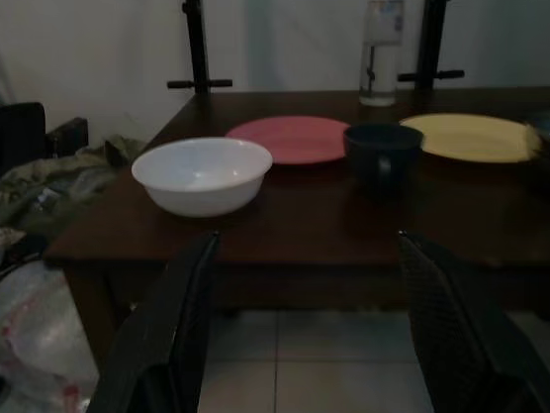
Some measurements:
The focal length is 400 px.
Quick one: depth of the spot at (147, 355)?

~0.067 meters

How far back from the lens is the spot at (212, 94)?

~0.914 meters

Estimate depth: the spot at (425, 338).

~0.091 meters

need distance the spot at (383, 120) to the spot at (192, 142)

~0.361 meters

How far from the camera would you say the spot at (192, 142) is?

~0.493 meters

